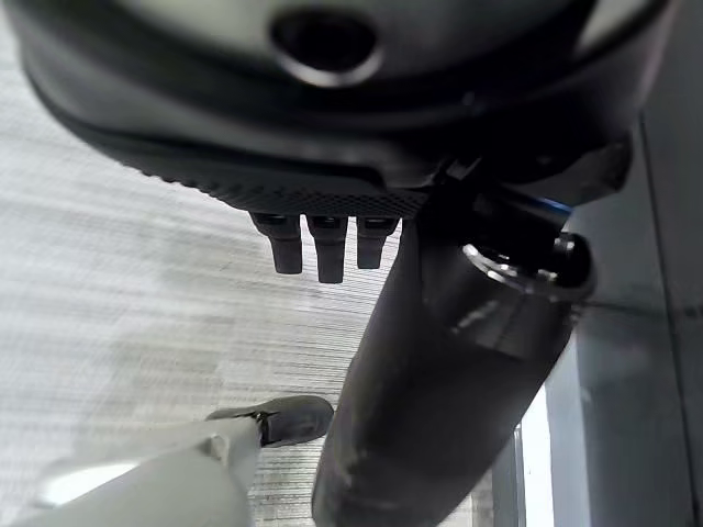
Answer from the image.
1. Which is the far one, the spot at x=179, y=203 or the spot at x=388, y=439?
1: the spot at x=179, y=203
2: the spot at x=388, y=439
1: the spot at x=179, y=203
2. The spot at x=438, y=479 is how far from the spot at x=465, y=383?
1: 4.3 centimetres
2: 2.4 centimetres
2: 2.4 centimetres
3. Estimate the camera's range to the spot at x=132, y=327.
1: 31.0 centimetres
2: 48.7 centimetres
2: 48.7 centimetres
